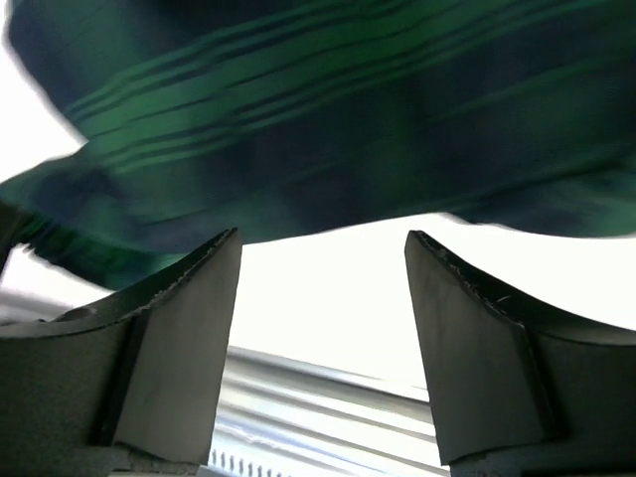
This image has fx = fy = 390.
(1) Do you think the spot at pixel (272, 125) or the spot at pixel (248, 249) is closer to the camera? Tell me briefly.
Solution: That's the spot at pixel (272, 125).
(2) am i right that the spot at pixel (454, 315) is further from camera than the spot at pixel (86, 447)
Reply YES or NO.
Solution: YES
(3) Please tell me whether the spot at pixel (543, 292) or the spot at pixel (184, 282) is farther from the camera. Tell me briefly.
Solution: The spot at pixel (543, 292) is further away.
